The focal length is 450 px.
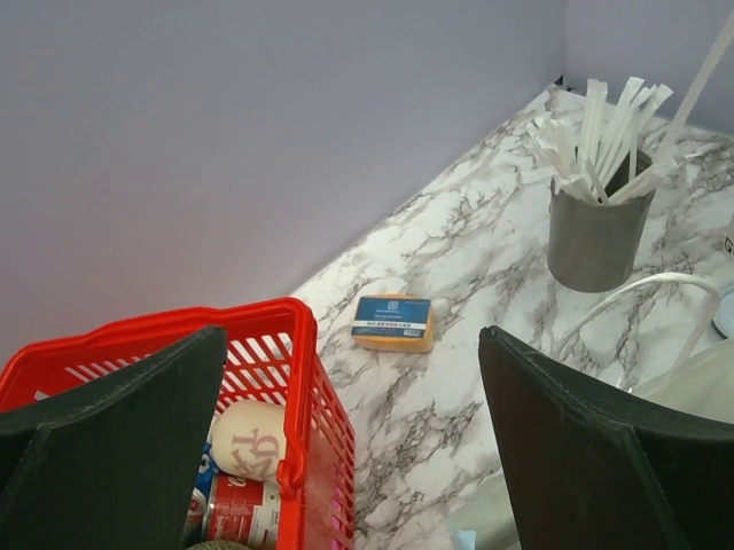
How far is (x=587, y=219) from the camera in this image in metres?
0.484

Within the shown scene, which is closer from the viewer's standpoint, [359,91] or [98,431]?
[98,431]

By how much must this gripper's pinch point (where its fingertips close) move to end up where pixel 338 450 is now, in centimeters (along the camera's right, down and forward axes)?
(-2.5, 15.1, 29.8)

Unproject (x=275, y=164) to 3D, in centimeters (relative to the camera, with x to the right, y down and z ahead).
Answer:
(-12.4, -15.3, 59.0)

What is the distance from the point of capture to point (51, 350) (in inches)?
17.09

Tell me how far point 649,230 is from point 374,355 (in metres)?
0.412

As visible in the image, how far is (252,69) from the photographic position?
51.0 cm

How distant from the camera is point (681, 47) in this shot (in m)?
0.685

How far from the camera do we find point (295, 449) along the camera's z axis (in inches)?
11.90

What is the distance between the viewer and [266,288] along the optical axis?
0.689 m

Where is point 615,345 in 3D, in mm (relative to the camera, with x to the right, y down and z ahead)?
(290, 77, 527)

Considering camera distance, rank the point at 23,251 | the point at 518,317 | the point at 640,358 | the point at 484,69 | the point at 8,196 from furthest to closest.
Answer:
1. the point at 484,69
2. the point at 518,317
3. the point at 640,358
4. the point at 23,251
5. the point at 8,196

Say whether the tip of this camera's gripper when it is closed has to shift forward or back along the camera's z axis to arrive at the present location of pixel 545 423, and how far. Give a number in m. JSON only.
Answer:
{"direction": "back", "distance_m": 0.054}

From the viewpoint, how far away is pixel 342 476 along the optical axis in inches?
17.98

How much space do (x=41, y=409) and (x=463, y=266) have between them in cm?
61.0

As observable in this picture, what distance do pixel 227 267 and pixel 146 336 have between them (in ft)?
0.732

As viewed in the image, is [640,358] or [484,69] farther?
[484,69]

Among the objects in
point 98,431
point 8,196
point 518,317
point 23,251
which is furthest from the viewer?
point 518,317

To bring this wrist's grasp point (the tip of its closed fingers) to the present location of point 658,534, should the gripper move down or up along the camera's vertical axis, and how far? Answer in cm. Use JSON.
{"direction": "down", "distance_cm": 1.7}

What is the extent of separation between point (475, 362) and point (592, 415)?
502 mm

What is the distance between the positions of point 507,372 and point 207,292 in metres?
0.572

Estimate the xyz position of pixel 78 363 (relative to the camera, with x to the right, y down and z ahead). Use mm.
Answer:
(-294, 84, 448)

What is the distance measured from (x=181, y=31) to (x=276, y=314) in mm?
308

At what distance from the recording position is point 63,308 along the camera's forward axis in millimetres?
516

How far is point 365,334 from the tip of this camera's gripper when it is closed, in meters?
0.448

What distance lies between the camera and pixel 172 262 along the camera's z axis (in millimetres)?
571

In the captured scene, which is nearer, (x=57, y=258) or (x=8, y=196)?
(x=8, y=196)
